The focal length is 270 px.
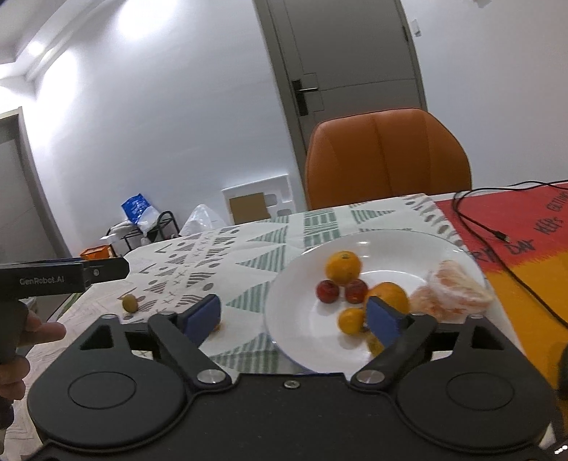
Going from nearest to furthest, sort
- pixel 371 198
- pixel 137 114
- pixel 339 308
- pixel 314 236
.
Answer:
pixel 339 308
pixel 314 236
pixel 371 198
pixel 137 114

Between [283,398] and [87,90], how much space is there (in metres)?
2.541

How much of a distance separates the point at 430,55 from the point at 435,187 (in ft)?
3.225

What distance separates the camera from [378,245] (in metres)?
0.300

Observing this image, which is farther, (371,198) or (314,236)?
(371,198)

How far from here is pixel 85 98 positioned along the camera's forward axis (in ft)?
5.276

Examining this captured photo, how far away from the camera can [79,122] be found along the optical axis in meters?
1.707

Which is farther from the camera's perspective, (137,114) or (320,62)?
(137,114)

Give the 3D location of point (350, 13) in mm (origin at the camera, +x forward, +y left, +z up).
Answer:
(1207, -385, 1316)

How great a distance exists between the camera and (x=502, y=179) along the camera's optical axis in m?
0.801

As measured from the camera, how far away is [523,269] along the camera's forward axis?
221 millimetres

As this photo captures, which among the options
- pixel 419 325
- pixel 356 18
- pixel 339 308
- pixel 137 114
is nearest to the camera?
pixel 419 325

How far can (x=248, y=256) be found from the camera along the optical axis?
16.25 inches

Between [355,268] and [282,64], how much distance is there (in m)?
1.544

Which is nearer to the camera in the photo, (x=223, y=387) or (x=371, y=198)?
(x=223, y=387)

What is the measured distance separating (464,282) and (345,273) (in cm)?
12.6

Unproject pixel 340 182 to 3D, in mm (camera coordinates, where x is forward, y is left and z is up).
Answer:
(688, -147, 125)

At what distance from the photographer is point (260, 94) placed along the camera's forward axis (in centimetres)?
151.4

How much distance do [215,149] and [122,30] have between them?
4.274ft

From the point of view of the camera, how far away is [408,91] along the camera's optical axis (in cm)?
136.9

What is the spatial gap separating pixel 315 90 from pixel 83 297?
1.535m

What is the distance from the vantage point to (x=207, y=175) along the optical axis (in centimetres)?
178.5

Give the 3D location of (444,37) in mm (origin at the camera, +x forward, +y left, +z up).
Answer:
(854, -739, 911)
